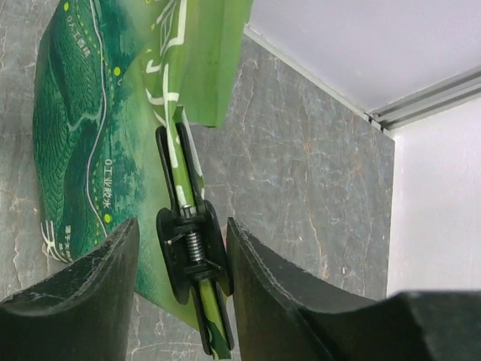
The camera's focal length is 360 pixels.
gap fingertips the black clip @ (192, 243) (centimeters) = 1
